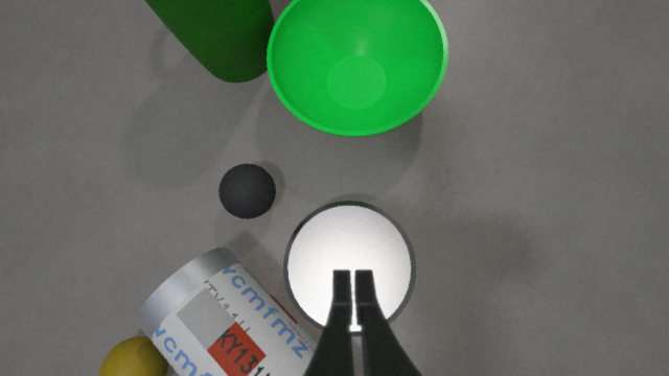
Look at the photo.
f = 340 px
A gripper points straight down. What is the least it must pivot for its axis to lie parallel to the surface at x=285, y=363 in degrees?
50°
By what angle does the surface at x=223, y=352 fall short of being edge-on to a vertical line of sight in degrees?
83°
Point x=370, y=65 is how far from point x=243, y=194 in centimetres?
15 cm
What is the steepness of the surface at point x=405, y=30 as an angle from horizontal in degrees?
48°
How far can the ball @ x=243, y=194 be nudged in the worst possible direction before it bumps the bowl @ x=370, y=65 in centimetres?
4 cm
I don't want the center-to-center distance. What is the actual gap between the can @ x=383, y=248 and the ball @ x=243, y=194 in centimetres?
3 cm
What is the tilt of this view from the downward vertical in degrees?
13°
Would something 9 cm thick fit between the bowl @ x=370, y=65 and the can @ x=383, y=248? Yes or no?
No
